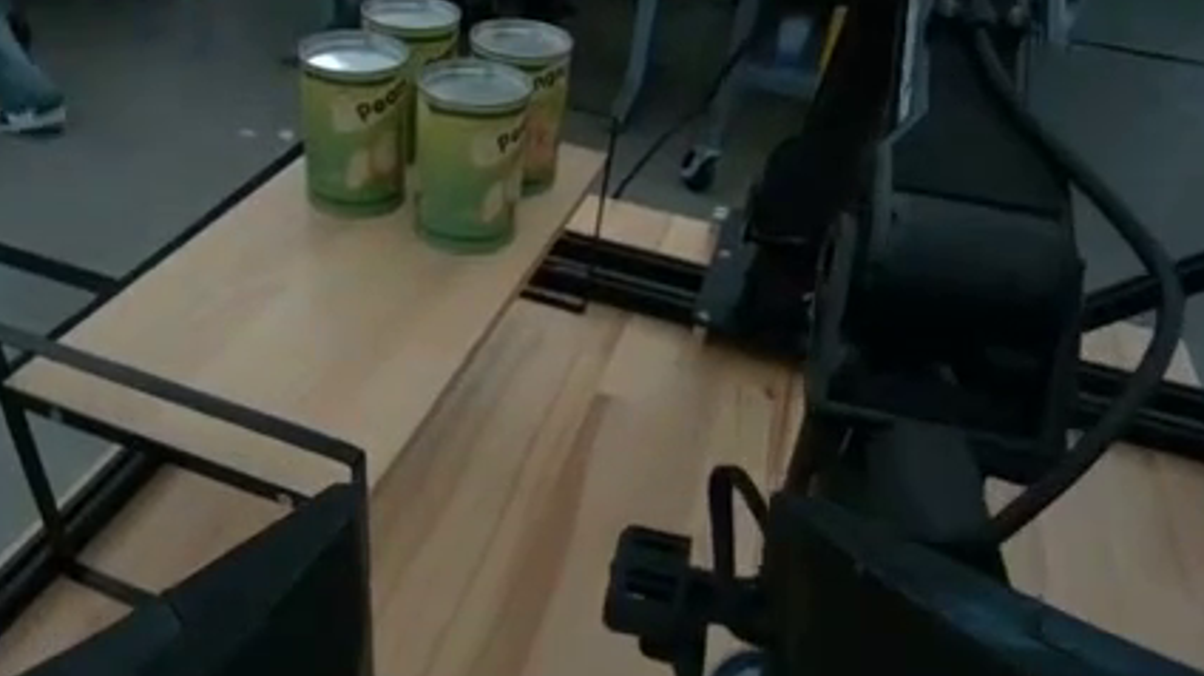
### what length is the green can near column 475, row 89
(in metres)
Maybe 0.112 metres.

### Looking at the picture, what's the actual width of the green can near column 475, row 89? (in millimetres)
About 60 millimetres.

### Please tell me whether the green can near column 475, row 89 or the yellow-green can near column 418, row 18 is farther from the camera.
The yellow-green can.

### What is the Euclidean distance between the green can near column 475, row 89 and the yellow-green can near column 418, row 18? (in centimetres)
Straight line: 11.5 centimetres.

